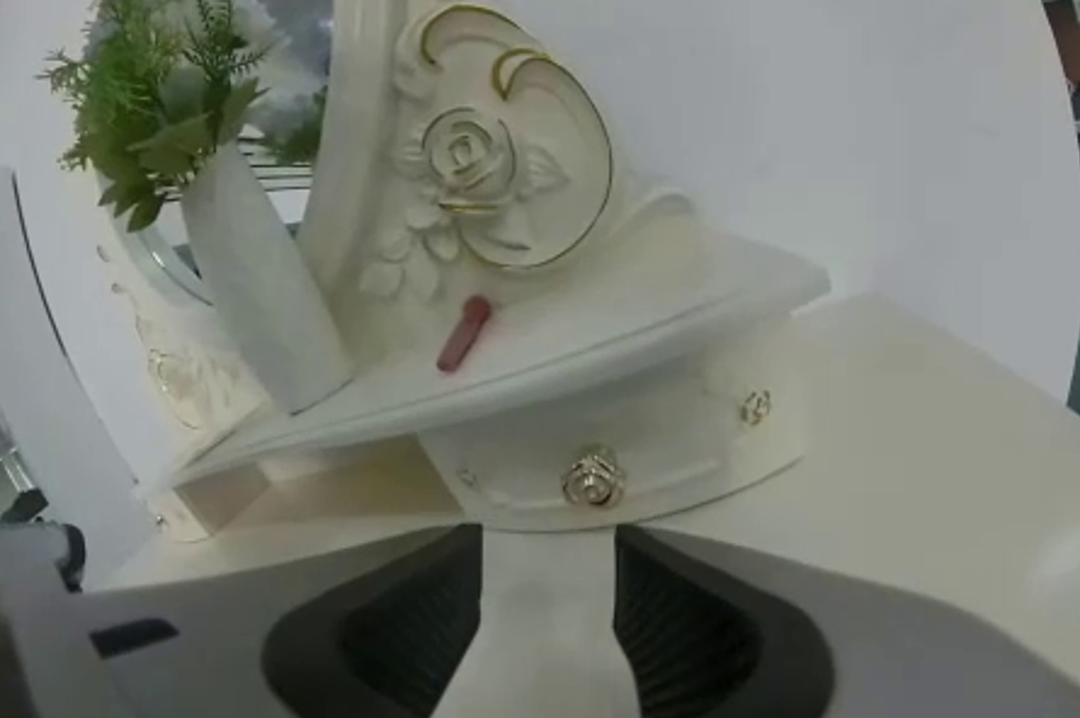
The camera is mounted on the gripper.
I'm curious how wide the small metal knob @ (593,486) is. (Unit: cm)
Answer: about 2.4 cm
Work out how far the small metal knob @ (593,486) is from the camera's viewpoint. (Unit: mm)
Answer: about 140 mm
